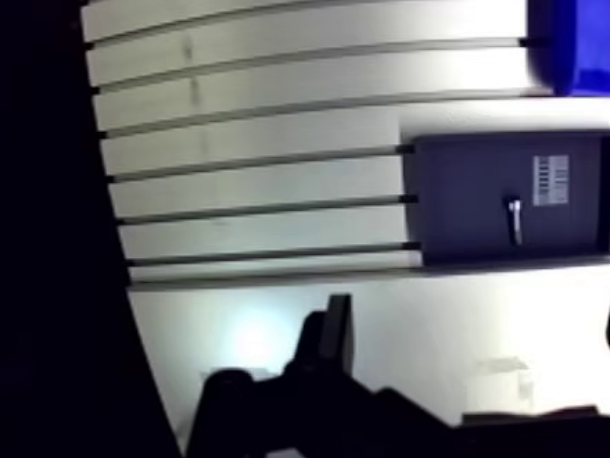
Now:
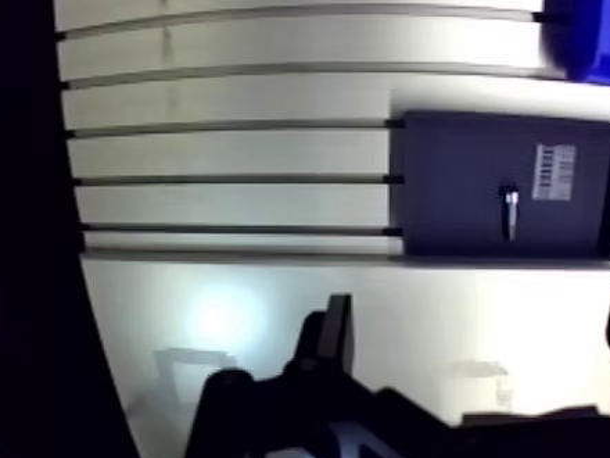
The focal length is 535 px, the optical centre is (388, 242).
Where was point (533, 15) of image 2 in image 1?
[518, 41]
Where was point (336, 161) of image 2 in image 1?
[355, 187]
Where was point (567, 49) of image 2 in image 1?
[551, 68]
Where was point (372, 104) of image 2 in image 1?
[383, 133]
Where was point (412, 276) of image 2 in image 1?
[431, 285]
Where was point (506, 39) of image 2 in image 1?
[496, 64]
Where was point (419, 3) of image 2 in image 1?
[417, 40]
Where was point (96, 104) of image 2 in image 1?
[133, 151]
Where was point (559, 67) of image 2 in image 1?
[546, 85]
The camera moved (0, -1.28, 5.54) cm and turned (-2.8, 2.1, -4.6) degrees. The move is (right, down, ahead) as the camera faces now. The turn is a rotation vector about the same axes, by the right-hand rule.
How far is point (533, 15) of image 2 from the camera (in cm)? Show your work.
In image 1: (518, 41)
Lens distortion: too large to triangulate
Estimated depth ≈ 42.0 cm
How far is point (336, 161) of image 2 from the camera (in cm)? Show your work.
In image 1: (355, 187)
Lens distortion: small
Without the rotation = (355, 187) rotated by (2.8, -2.1, 4.6) degrees = (341, 157)
Disparity in x = 341 - 336 = 5 px, too small to triangulate
Estimated depth ≈ 46.5 cm
